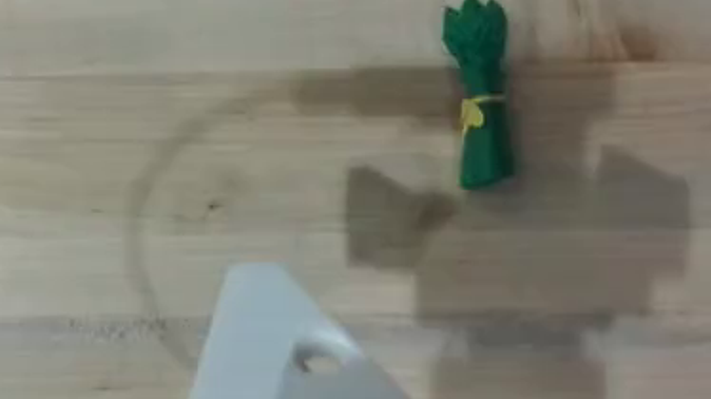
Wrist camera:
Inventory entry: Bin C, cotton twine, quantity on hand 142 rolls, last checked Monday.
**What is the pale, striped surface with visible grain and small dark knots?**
A wooden surface

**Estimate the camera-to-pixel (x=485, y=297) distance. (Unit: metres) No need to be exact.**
Approximately 0.39 m.

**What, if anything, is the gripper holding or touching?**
Nothing

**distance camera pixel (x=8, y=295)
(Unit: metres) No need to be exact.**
Approximately 0.42 m.

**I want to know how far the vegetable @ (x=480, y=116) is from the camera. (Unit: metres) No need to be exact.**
Approximately 0.36 m.

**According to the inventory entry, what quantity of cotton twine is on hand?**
The quantity of cotton twine on hand is 142 rolls.

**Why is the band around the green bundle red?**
The band around the green bundle is not red; it is yellow.

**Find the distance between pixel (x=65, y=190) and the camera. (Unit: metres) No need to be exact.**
Approximately 0.41 m.

